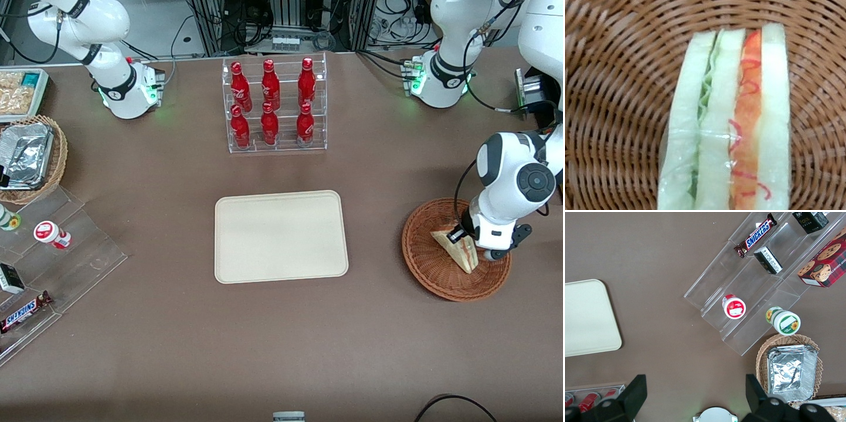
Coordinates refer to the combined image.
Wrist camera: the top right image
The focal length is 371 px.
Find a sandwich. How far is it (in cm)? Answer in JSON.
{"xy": [722, 189], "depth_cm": 13.2}
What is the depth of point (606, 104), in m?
0.208
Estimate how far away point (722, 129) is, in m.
0.142
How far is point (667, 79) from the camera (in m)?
0.204
